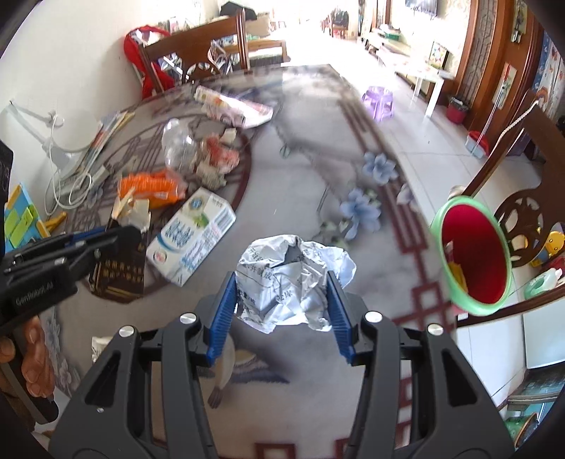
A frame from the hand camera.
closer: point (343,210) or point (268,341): point (268,341)
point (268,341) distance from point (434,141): 191.8 cm
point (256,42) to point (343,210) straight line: 195.6 cm
